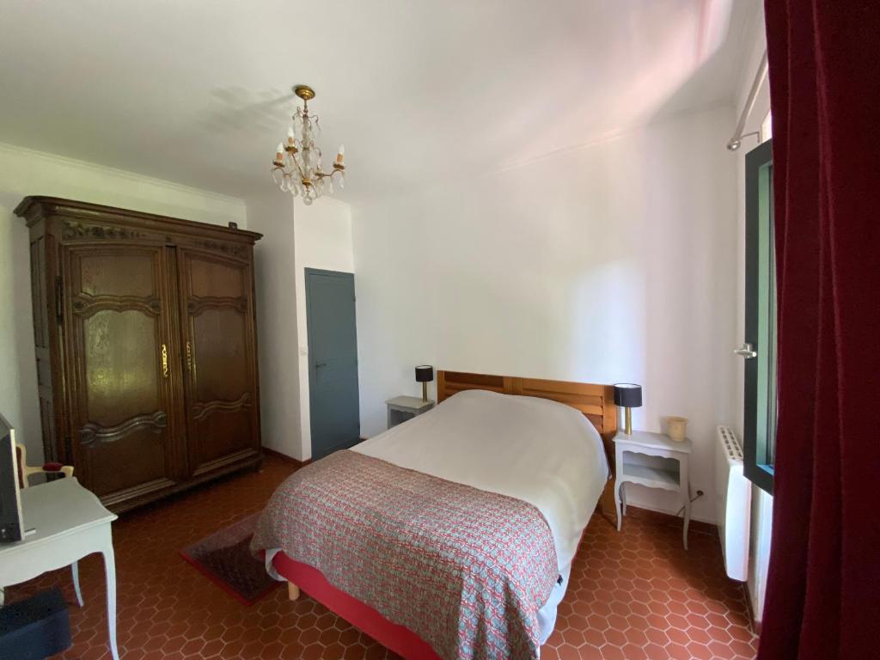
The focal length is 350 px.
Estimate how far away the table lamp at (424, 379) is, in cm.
333.6
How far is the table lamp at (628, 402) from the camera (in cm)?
233.6
